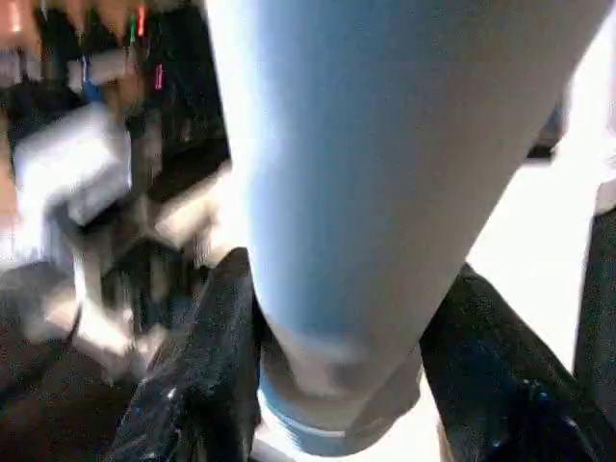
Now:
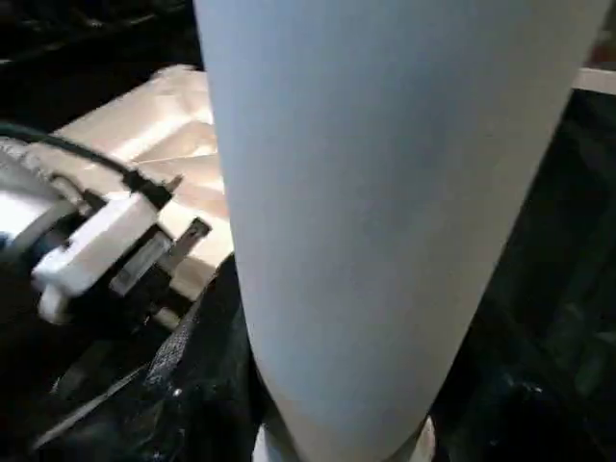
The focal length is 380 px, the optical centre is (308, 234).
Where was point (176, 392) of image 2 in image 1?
on the gripper
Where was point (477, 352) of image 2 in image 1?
on the gripper
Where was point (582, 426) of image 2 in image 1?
on the gripper
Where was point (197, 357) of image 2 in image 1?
on the gripper
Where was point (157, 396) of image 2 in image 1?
on the gripper
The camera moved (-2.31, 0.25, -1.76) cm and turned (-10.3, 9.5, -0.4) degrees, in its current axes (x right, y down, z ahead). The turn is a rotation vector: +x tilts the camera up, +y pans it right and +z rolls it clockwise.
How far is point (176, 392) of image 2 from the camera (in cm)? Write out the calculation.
Same point in image 1: it moves with the camera, so can't triangulate
Depth ≈ 5.8 cm
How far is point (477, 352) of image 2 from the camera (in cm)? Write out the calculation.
Same point in image 1: it moves with the camera, so can't triangulate
Depth ≈ 6.9 cm
